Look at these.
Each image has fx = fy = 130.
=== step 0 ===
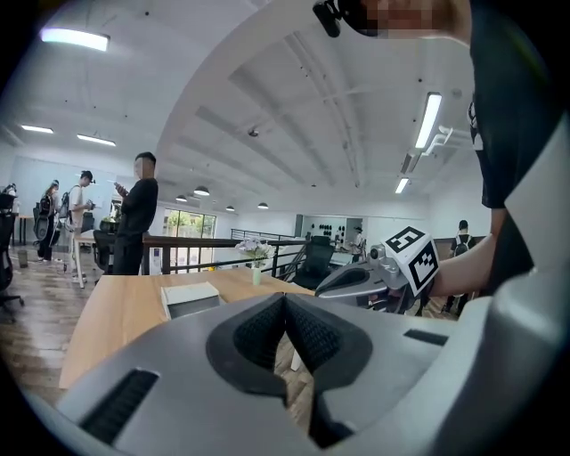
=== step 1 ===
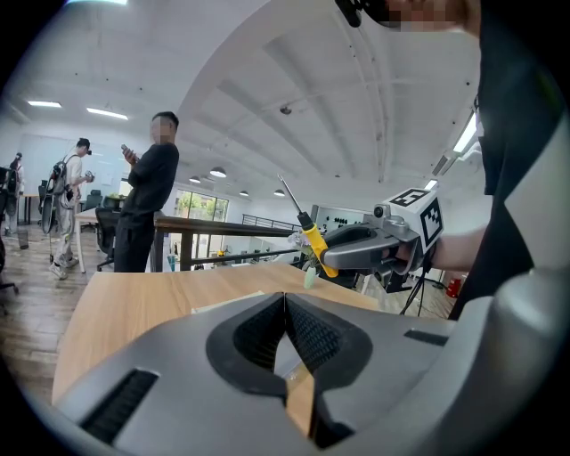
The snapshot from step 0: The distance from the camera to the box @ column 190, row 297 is 0.47 metres.
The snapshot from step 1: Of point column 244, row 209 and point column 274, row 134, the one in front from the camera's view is point column 274, row 134.
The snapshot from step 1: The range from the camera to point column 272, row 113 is 2.75 metres.
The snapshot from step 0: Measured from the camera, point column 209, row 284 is 0.63 metres away.
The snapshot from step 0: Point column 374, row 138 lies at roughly 2.39 metres from the camera.
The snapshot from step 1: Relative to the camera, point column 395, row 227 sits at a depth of 0.16 metres.
